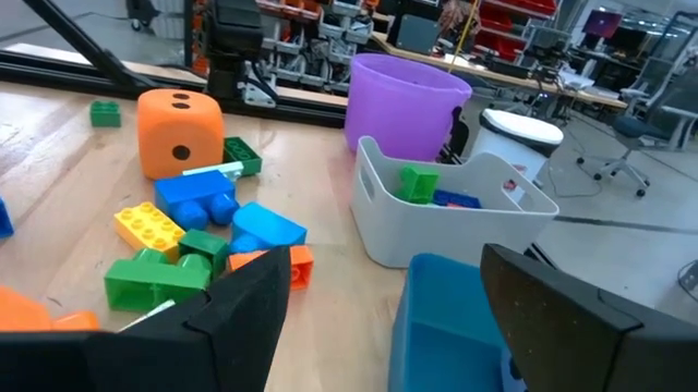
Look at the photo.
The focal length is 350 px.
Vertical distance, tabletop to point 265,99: 2.8 cm
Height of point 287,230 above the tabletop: 3.1 cm
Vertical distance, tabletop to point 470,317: 1.8 cm
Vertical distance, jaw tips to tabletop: 16.0 cm
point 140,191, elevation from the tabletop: 0.0 cm
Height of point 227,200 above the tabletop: 2.7 cm
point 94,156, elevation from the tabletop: 0.0 cm
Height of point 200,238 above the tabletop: 3.1 cm
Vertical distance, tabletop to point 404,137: 6.4 cm
